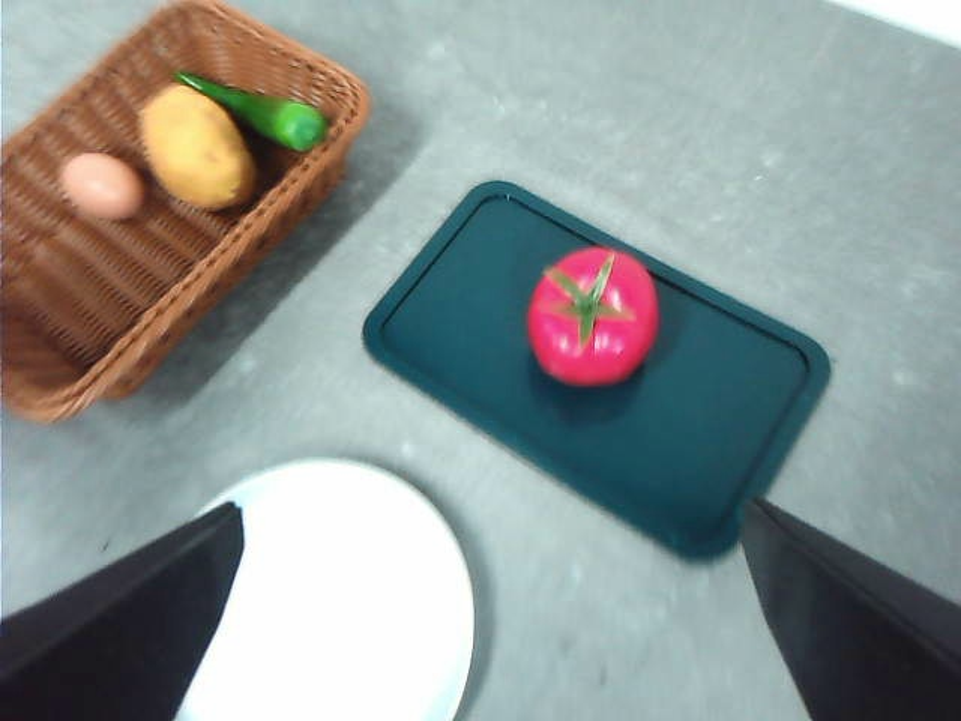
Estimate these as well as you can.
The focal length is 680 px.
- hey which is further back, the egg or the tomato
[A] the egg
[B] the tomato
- A
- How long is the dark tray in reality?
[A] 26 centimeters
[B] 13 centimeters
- A
